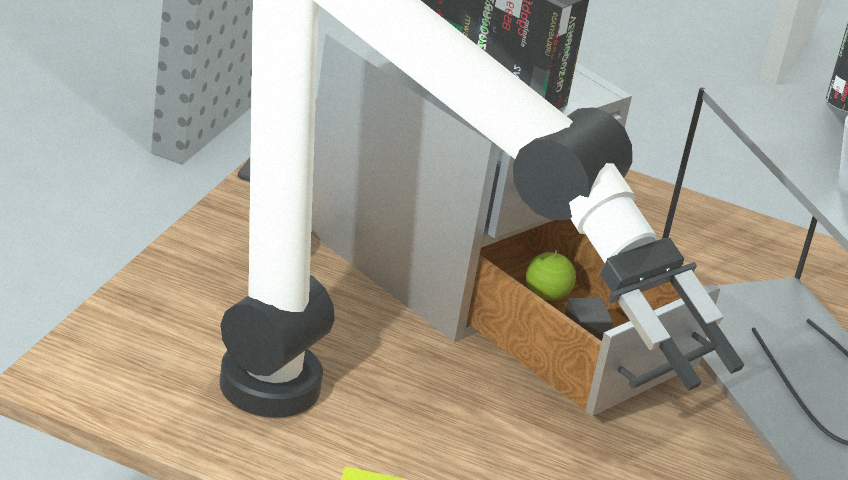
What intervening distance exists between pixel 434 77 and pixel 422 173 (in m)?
0.39

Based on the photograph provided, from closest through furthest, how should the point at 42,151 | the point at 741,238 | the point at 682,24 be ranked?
the point at 741,238 → the point at 42,151 → the point at 682,24

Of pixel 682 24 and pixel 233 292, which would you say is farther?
pixel 682 24

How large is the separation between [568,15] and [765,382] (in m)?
0.54

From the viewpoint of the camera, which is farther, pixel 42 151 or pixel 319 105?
pixel 42 151

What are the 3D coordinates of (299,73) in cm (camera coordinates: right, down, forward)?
(-13.4, -17.9, 206.0)

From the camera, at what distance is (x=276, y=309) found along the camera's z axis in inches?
86.50

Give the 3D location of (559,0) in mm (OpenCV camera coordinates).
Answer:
(162, -286, 2287)

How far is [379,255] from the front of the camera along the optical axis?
2.50 metres

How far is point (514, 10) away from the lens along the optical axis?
231.9cm

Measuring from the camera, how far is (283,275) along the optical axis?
7.149 ft

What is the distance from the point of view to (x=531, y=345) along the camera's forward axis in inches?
93.21

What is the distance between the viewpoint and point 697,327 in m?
2.39

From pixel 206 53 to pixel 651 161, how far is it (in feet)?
3.64

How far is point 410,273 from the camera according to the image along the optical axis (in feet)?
8.09

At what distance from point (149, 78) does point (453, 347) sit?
7.458 ft

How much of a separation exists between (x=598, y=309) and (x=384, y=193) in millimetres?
311

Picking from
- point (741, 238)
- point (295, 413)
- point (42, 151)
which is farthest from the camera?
point (42, 151)

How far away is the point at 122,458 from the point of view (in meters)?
2.18

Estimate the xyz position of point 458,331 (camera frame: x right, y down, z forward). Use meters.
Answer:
(0.044, 0.116, 2.430)

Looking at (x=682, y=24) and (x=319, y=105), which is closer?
(x=319, y=105)

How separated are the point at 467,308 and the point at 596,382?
213 millimetres

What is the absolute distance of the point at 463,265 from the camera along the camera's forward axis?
2.38 metres
